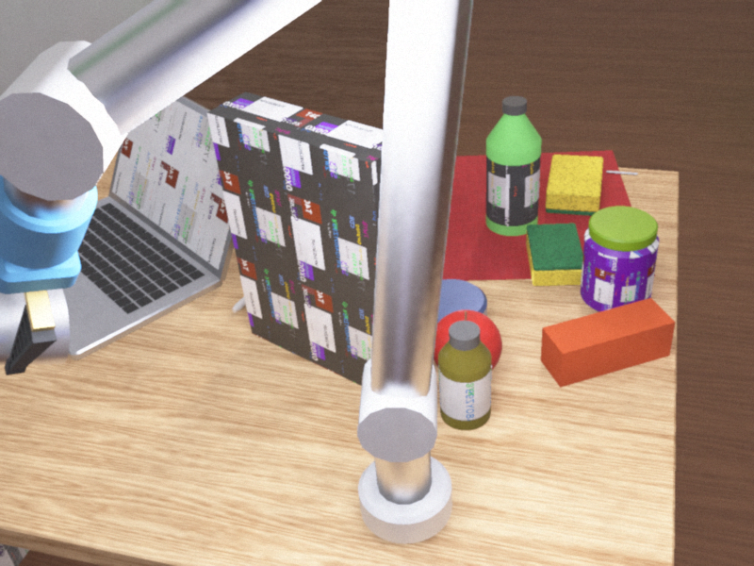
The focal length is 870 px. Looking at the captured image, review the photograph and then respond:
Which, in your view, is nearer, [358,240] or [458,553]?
[458,553]

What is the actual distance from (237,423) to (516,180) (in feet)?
1.537

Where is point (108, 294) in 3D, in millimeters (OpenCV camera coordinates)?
(-337, 15, 1092)

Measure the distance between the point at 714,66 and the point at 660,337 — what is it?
2.881 metres

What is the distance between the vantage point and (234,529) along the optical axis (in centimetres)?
80.2

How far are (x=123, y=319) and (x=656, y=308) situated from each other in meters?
0.619

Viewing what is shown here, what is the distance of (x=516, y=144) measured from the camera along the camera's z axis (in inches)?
42.60

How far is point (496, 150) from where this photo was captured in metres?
1.093

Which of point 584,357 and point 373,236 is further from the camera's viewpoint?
point 584,357

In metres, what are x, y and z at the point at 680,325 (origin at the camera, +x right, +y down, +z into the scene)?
(0.772, 0.109, 2.207)

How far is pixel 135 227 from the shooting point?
3.993 feet

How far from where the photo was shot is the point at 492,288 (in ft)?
3.505

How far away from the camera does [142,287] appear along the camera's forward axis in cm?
110.2

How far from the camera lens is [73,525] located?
81.8 cm

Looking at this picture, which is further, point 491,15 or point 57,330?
point 491,15

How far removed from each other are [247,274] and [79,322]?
0.782ft

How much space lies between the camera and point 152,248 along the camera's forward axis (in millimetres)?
1173
